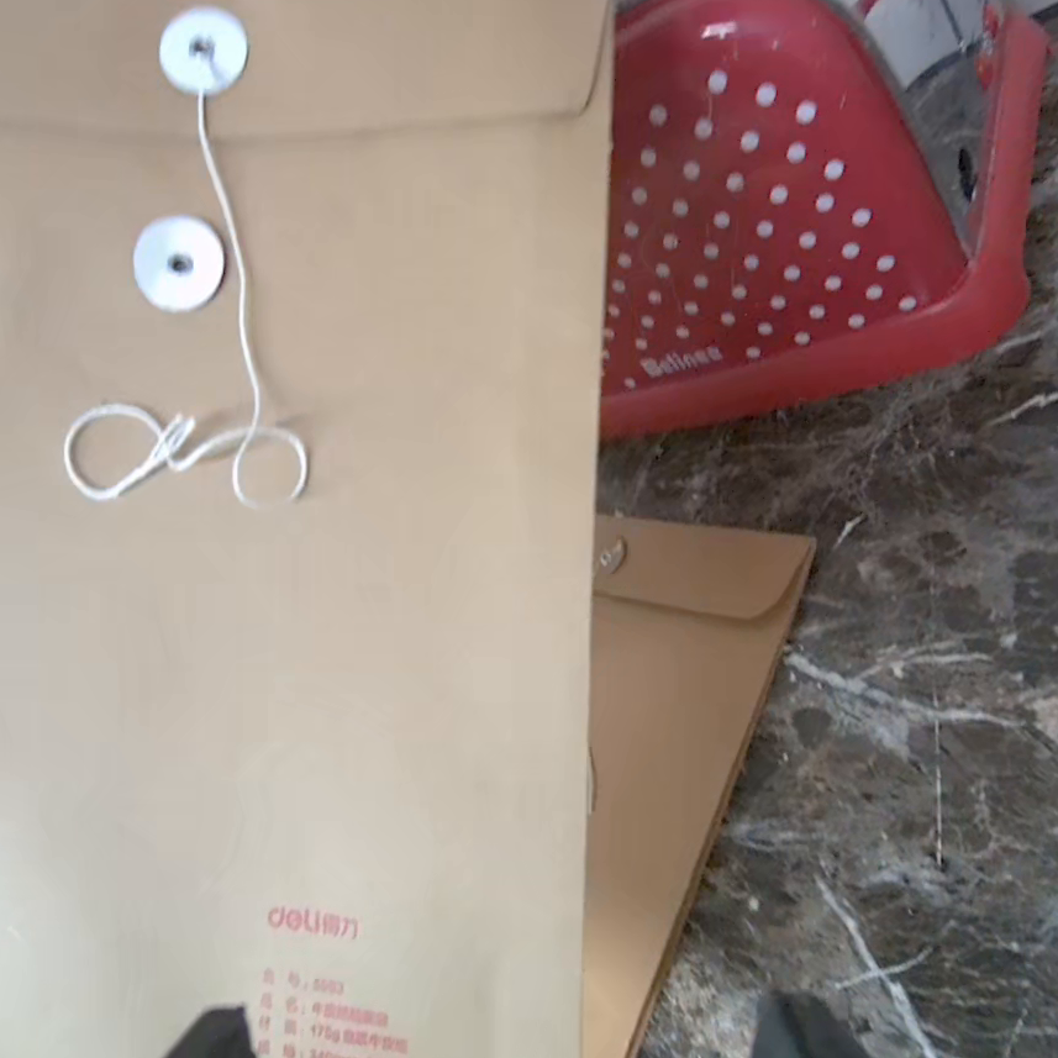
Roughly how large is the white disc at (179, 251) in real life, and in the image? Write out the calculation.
True span ≈ 2.2 cm
Edges: (179, 216), (179, 311)
Span in the image = 311 − 216 = 95 px
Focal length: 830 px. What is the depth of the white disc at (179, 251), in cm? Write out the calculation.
Distance from the camera = focal length × true span / span in the image = 830 × 2.2 / 95 = 19.2 cm
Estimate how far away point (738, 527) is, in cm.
40.4
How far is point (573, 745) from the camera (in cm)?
17.0
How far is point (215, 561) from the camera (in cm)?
19.6
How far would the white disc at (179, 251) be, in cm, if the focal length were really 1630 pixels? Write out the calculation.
Distance from the camera = focal length × true span / span in the image = 1630 × 2.2 / 95 = 37.7 cm
